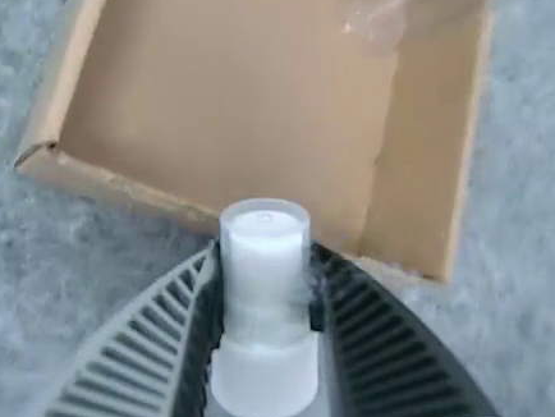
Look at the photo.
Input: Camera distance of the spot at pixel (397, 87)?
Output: 312 mm
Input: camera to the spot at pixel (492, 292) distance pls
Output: 333 mm
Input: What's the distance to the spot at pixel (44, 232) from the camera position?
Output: 216 mm
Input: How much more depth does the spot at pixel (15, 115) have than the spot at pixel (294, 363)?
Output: 86 mm
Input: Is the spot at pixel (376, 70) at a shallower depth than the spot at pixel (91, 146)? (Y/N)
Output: N
